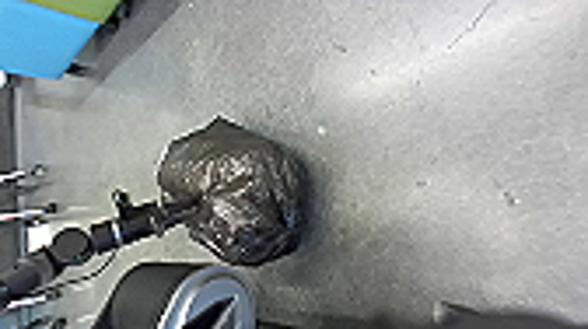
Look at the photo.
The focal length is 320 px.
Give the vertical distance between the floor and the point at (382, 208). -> Its height is 0.0 cm.
